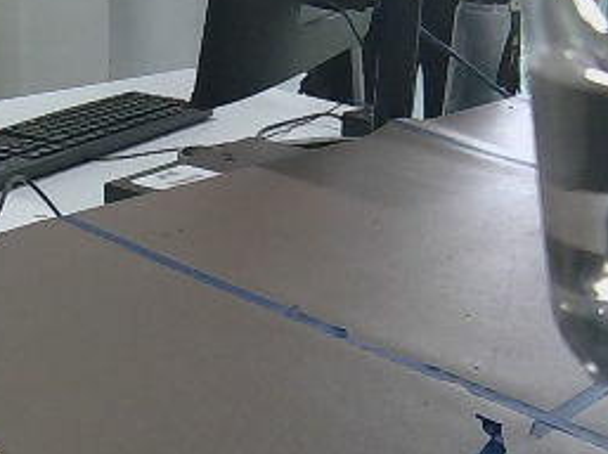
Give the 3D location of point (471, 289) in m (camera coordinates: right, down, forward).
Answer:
(0.106, 0.041, 0.714)

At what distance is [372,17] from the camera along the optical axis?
49.74 inches

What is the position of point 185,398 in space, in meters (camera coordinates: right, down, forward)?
(-0.060, 0.087, 0.549)

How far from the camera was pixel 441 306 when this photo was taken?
2.249ft

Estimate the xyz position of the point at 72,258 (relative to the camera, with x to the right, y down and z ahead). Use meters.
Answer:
(-0.154, 0.021, 0.721)

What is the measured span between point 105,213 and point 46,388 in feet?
0.906

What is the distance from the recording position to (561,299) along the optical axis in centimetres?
14.0

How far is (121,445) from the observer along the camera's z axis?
502 mm

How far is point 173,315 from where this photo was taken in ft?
2.121

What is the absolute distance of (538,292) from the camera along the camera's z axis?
0.721 m

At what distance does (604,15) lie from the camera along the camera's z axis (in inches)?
5.00

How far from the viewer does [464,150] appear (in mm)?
1041

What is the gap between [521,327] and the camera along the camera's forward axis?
66.3 centimetres
